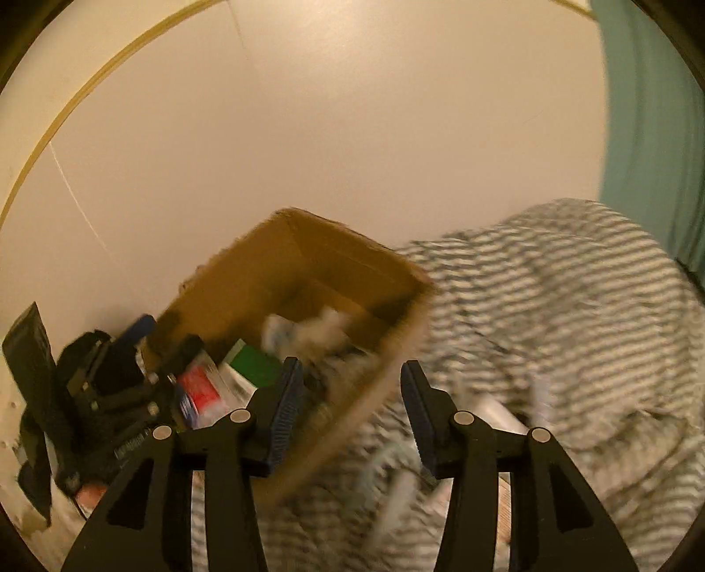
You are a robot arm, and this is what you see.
Input: From the camera, how far is the spot at pixel 471,351?
a) 18.0 cm
b) 34.9 cm
Output: b
Input: Does the spot at pixel 552,314 appear deeper in the image than the spot at pixel 393,496?
a) Yes
b) No
Output: a
Input: Using depth, how far is the spot at pixel 471,351 from the spot at pixel 314,343?
a) 10.7 cm
b) 21.8 cm
Output: b
Input: If I'm looking through this camera, how far away is the spot at pixel 384,304?
a) 30.6 cm
b) 15.7 cm
Output: a
Input: Can you tell how far the spot at pixel 541,327 is from the camera?
a) 60.3 cm
b) 116.0 cm
c) 31.4 cm
d) 16.3 cm
Output: c
